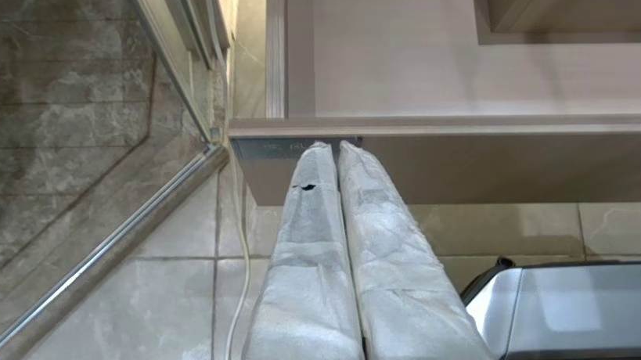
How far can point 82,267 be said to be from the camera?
2.321 ft

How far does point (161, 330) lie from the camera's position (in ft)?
2.403

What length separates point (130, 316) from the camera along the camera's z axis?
73.3 centimetres

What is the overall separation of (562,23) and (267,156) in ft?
1.364

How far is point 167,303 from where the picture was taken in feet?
2.439

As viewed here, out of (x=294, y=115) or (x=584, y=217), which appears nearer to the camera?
(x=294, y=115)

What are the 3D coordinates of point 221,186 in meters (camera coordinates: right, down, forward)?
(-0.165, 0.012, 0.810)

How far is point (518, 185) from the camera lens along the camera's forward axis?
49.4 cm

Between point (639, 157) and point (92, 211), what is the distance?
69.7 cm

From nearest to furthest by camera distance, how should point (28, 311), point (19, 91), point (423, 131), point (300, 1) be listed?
point (423, 131), point (300, 1), point (28, 311), point (19, 91)

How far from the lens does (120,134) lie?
2.612ft

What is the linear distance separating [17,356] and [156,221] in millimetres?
274

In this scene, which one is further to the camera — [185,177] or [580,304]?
[185,177]

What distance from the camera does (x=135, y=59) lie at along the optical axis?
83.6cm

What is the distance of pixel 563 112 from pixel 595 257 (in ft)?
1.093

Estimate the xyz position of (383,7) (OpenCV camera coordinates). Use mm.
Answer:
(73, -208, 621)

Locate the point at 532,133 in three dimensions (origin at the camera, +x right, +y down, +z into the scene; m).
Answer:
(0.151, -0.033, 0.376)

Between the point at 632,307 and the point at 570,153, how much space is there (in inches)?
9.60

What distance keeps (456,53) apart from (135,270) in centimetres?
54.8

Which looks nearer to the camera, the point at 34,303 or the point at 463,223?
the point at 34,303

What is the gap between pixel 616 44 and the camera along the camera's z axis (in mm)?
622

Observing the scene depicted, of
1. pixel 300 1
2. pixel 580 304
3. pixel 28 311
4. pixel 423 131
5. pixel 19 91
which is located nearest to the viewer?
pixel 423 131

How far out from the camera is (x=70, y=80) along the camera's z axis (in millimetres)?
814
